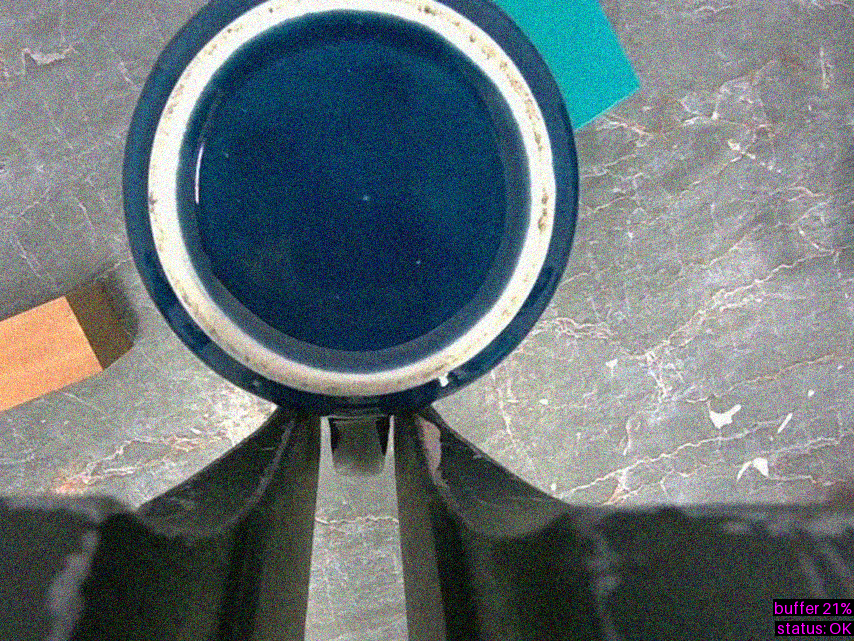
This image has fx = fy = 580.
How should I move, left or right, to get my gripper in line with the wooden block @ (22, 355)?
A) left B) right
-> A
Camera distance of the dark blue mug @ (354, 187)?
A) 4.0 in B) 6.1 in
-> A
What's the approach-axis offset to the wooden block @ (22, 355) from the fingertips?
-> 0.7 in
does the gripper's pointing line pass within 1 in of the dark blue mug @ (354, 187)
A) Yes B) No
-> B
